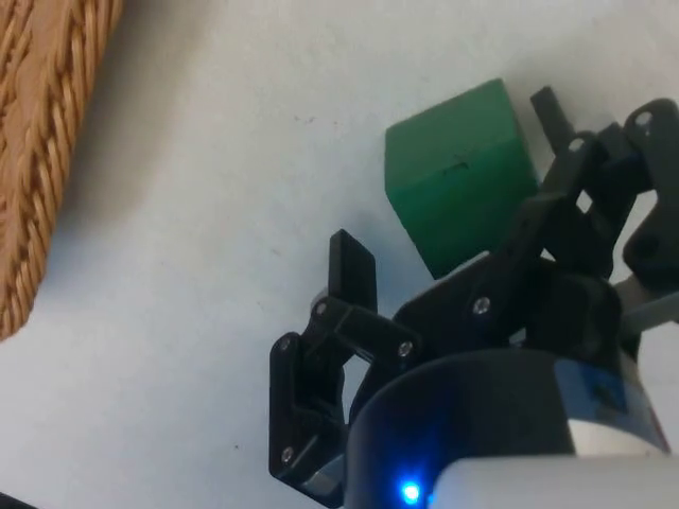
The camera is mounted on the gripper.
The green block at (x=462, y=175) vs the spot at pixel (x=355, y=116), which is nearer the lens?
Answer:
The green block at (x=462, y=175), by the look of it.
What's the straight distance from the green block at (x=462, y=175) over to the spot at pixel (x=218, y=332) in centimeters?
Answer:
The distance is about 18.3 centimeters.
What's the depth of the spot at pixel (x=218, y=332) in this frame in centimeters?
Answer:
35.4 centimeters, roughly.
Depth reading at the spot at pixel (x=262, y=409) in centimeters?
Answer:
39.5 centimeters from the camera.
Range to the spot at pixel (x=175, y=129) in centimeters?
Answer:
About 27.6 centimeters.
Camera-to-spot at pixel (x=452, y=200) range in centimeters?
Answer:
22.9 centimeters, roughly.
